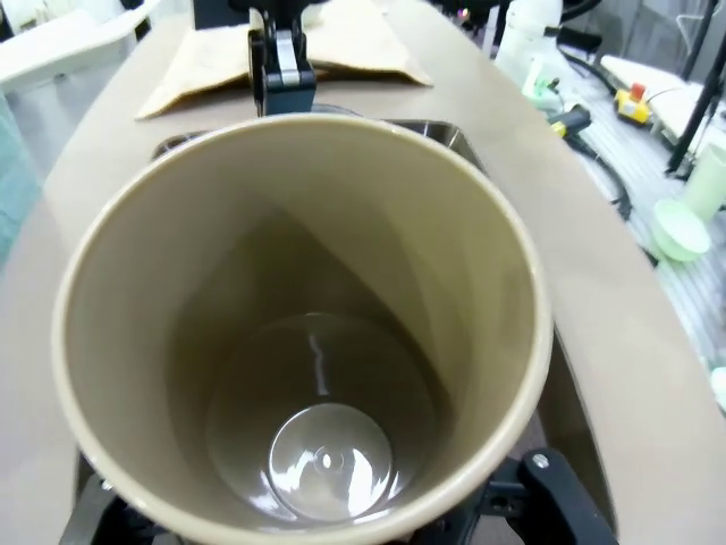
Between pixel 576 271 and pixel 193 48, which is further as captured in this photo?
pixel 193 48

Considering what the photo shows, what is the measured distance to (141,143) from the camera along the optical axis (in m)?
0.391

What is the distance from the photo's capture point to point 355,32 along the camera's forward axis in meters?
0.572

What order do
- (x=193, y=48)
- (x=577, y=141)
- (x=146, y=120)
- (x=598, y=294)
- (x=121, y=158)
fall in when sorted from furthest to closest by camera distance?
1. (x=577, y=141)
2. (x=193, y=48)
3. (x=146, y=120)
4. (x=121, y=158)
5. (x=598, y=294)

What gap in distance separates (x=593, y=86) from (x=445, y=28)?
537mm

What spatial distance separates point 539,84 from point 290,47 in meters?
0.743

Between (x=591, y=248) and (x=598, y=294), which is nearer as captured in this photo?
(x=598, y=294)

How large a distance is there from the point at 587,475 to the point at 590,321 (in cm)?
12.6

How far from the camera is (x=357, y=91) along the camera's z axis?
0.463 metres

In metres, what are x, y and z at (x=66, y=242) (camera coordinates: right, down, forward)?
(-0.255, -0.035, 0.303)

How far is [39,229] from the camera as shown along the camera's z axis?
312 millimetres

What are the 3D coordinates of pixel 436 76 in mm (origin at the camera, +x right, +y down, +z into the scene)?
(111, -277, 503)

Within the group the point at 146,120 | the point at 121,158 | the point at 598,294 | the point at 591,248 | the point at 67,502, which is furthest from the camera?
the point at 146,120

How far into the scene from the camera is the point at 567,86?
764 mm

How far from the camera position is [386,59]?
0.474 metres

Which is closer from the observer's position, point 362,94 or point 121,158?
point 121,158

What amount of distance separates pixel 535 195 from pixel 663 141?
2.427 feet

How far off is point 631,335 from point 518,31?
27.45 inches

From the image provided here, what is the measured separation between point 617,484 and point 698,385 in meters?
0.121

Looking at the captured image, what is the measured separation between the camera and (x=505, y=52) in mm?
741

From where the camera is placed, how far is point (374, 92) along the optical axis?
46.2 cm

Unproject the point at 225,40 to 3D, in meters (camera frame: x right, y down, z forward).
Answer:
(-0.204, -0.382, 0.552)

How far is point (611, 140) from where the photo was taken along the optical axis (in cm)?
72.0
